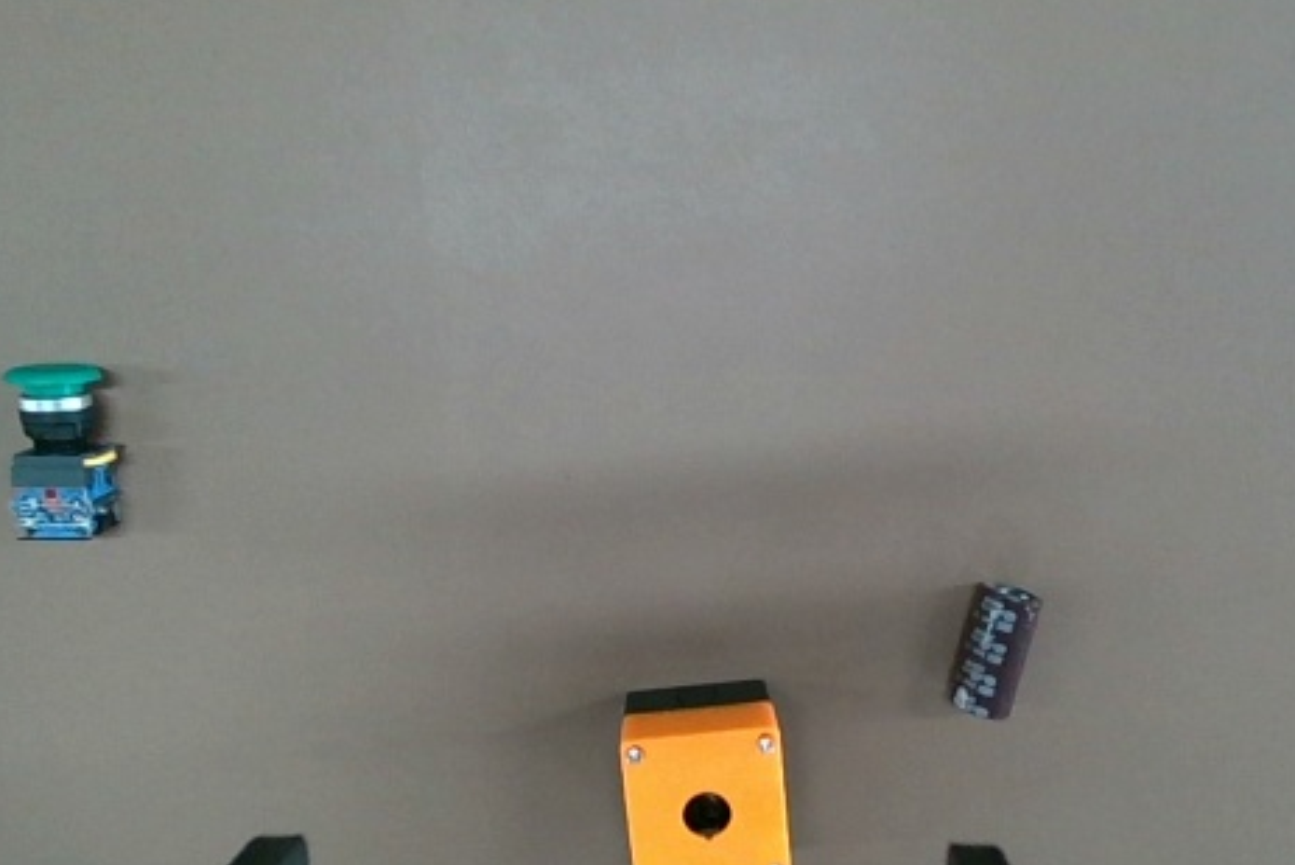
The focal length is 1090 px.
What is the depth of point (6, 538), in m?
0.516
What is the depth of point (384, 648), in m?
0.533
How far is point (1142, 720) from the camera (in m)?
0.558
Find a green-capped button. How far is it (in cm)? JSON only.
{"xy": [62, 452], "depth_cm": 48.5}
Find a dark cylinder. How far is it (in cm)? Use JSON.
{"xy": [994, 648], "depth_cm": 52.2}
